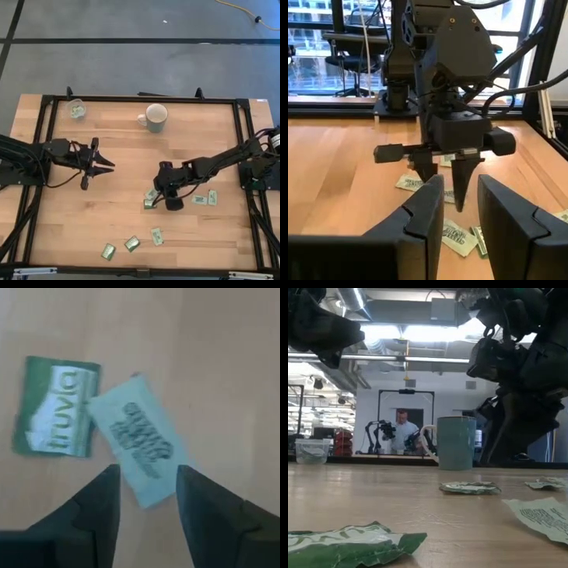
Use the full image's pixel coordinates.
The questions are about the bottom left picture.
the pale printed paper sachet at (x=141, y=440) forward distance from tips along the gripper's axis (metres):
0.031
